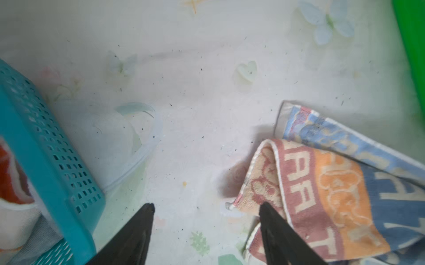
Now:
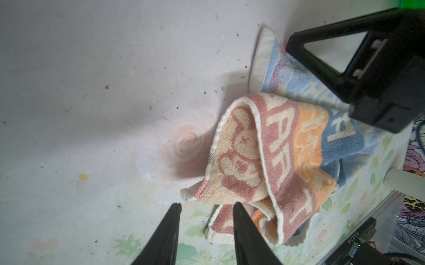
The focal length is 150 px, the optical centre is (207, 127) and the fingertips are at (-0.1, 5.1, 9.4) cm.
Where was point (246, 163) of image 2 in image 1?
[273, 187]
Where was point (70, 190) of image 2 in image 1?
[177, 190]
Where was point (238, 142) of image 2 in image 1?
[266, 172]
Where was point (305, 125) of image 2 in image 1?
[326, 168]
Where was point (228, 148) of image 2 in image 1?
[259, 175]
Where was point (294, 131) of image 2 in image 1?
[314, 171]
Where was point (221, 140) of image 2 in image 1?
[254, 169]
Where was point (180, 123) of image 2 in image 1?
[236, 159]
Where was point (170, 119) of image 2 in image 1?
[231, 156]
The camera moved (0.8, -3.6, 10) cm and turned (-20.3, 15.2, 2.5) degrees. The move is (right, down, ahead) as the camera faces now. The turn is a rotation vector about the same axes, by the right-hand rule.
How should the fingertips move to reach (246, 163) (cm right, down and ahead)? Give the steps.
In image 1: (273, 187)
Lens distortion: small, but non-square pixels can throw off triangulation
Depth ≈ 14.7 cm
Right of the camera ≈ 3.8 cm
Down from the camera ≈ 3.3 cm
Offset = (right, down, depth) - fingertips = (3.8, 3.3, 14.7) - (-0.1, 5.1, 9.4) = (3.9, -1.8, 5.3) cm
Between the fingers? no
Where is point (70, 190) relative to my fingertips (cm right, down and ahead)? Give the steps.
In image 1: (177, 190)
Lens distortion: small
Without the rotation = (177, 190) rotated by (20.3, -15.2, -2.5) degrees = (138, 138)
Disparity in x = 138 - 70 = 68 px
Pixels from centre = 138 - 207 = -69 px
Depth = (focal length · move right - pixels from centre · move ahead) / disparity = (150 · 0.8 - (-69) · 10) / 68 = (120 - (-690)) / 68 = 810 / 68 = 11.9 cm
Right of the camera ≈ -10.9 cm
Down from the camera ≈ 4.7 cm
Offset = (right, down, depth) - fingertips = (-10.9, 4.7, 11.9) - (-0.1, 5.1, 9.4) = (-10.8, -0.4, 2.5) cm
Between the fingers? no
